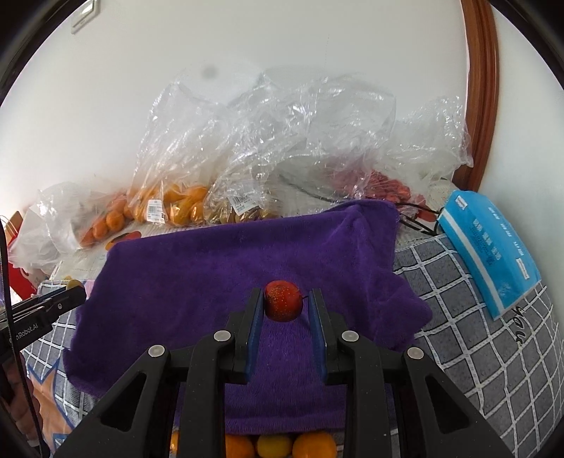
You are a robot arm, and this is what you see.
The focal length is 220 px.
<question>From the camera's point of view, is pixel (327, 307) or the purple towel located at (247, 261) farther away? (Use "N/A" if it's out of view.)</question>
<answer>purple towel located at (247, 261)</answer>
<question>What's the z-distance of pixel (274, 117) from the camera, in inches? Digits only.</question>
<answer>8.5</answer>
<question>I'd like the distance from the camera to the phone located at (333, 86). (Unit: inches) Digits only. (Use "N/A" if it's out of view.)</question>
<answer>N/A</answer>
